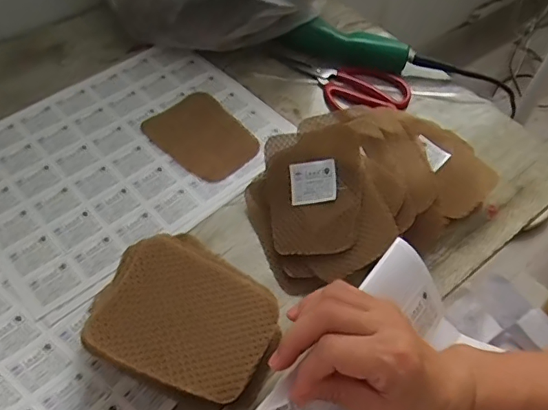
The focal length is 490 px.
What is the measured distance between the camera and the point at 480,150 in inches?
22.72

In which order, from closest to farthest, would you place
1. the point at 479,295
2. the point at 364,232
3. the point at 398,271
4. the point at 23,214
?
1. the point at 398,271
2. the point at 364,232
3. the point at 23,214
4. the point at 479,295

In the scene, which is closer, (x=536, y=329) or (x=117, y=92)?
(x=117, y=92)

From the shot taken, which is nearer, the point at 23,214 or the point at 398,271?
the point at 398,271

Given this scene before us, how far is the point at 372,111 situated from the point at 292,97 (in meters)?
0.14

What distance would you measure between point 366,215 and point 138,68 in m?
0.37

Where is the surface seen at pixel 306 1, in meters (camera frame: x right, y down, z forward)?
(0.041, -0.254, 0.617)

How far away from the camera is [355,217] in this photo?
45.2 centimetres

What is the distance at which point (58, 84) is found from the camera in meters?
0.63

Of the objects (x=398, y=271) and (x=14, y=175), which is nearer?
(x=398, y=271)

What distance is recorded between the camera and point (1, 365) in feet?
1.30

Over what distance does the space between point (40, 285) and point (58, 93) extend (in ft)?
0.90

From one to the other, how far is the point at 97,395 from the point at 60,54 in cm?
46.7

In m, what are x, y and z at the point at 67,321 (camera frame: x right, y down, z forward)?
(-0.182, 0.103, 0.436)

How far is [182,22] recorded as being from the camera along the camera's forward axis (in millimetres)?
616

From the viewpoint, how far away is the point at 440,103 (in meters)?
0.63

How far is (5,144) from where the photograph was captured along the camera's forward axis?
1.843 feet

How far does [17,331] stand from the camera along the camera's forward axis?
423 mm

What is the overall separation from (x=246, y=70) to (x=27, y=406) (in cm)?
46.0

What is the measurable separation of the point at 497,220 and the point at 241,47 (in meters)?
0.38

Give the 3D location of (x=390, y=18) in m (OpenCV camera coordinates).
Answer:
(0.397, -0.634, 1.684)

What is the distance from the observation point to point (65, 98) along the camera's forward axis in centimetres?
61.4

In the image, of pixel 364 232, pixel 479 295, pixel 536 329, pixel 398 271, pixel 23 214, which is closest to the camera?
pixel 398 271
